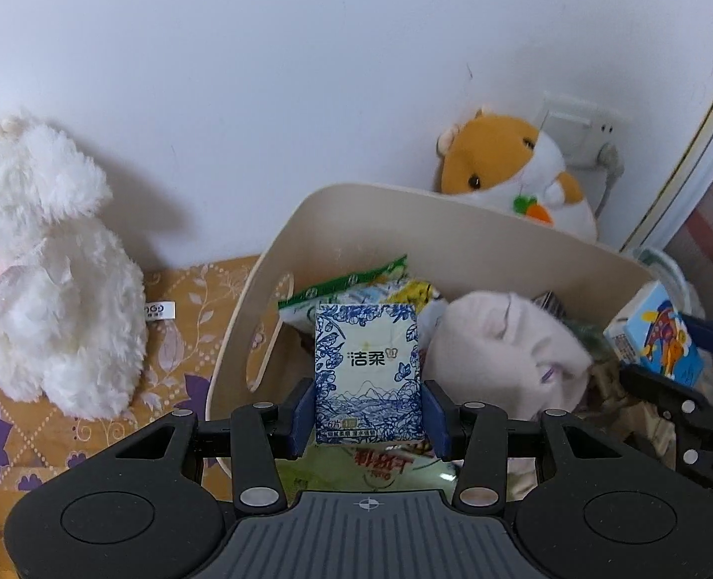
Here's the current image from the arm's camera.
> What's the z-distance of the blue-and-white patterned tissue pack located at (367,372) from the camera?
Approx. 131 mm
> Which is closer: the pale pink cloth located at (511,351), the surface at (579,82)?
The pale pink cloth located at (511,351)
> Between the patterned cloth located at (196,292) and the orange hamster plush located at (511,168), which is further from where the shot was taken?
The patterned cloth
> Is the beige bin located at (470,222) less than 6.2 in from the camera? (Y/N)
N
